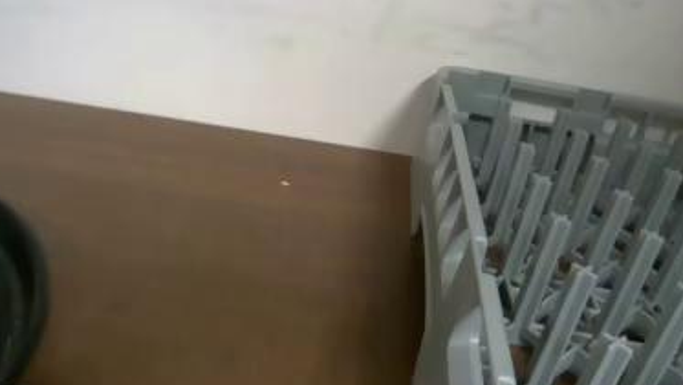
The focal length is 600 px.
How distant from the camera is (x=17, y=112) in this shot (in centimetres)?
57.8

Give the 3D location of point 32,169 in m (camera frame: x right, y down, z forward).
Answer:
(-0.260, -0.019, 0.487)

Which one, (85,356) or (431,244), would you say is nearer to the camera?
(85,356)

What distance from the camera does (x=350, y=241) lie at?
18.38 inches

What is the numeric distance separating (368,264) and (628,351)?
0.706 ft

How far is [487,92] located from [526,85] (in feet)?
0.12

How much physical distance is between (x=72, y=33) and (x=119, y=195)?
0.22 m

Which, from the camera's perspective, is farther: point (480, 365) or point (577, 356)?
point (577, 356)

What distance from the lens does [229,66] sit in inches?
23.36

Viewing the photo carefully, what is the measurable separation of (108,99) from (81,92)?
0.03 m

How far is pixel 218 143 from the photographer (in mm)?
584

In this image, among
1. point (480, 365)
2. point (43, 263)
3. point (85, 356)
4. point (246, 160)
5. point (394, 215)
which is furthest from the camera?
point (246, 160)

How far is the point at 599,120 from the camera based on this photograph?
562 millimetres

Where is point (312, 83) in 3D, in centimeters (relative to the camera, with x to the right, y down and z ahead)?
(-3.0, -10.8, 59.6)

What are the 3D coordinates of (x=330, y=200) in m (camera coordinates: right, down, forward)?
(-0.010, 0.007, 0.517)

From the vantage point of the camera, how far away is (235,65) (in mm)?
592

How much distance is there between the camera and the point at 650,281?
1.411ft

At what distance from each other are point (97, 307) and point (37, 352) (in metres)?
0.05

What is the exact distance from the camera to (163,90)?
60.8 cm

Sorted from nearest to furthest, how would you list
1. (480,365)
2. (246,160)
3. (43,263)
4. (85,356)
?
(480,365), (85,356), (43,263), (246,160)

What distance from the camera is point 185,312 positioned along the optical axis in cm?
36.5

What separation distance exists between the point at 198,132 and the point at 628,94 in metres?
0.42

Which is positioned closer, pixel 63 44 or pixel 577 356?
pixel 577 356
